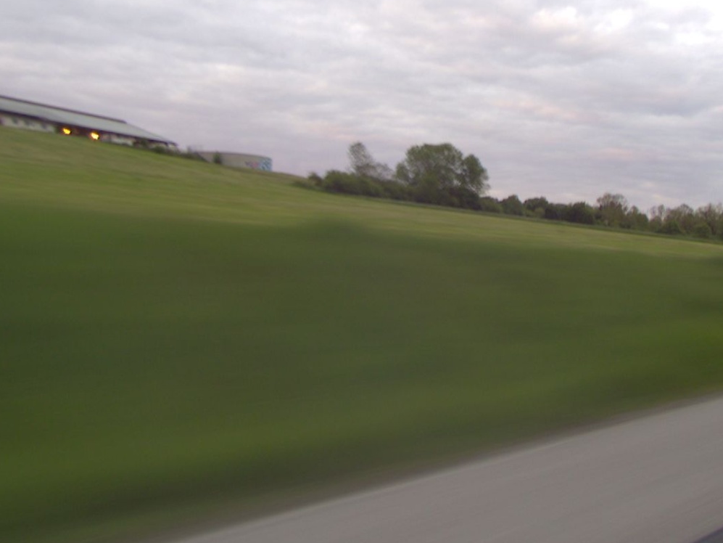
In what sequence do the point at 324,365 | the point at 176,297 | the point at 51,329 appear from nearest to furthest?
the point at 51,329
the point at 324,365
the point at 176,297

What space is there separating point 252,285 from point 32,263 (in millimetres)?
2674

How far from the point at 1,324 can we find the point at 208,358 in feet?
6.30

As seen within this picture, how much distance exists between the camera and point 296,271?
10628mm

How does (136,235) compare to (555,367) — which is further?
(136,235)

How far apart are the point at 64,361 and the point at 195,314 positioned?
1.86 meters

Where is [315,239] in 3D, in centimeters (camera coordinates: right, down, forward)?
(-74, -52, 1206)

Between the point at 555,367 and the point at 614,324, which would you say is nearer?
the point at 555,367

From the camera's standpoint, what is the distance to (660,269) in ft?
53.9

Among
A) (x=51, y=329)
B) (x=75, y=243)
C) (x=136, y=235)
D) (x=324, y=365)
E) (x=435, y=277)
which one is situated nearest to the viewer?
(x=51, y=329)

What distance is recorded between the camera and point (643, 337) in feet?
30.1

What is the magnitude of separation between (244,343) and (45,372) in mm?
2157

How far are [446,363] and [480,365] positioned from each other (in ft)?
1.80

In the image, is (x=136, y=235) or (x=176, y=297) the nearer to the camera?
(x=176, y=297)

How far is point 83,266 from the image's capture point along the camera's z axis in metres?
8.87

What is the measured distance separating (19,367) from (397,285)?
564 centimetres

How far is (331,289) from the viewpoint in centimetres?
967

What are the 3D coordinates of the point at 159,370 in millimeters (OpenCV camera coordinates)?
(-1886, 895, 6934)

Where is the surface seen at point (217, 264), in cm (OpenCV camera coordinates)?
(-198, -10, 1019)

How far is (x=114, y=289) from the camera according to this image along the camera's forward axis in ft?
28.3

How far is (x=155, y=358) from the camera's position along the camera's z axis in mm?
7083

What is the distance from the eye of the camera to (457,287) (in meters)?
11.7

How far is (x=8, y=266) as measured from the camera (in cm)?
830
